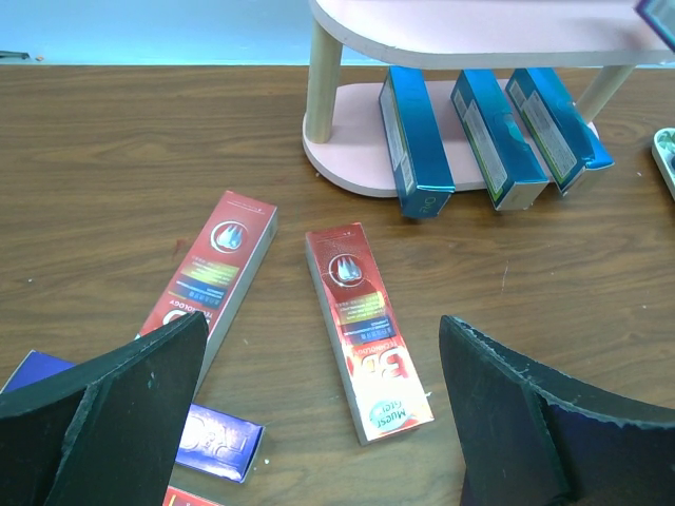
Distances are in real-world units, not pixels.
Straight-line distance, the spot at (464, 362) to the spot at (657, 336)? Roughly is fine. 17 in
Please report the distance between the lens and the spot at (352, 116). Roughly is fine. 20 in
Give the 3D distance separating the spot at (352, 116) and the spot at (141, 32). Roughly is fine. 12 in
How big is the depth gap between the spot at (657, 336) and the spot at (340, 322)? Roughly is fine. 3 in
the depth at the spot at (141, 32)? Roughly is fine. 22 in
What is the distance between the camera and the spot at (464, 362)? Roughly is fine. 5 in
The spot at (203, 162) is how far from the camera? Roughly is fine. 19 in
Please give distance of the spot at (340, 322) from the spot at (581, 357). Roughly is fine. 10 in
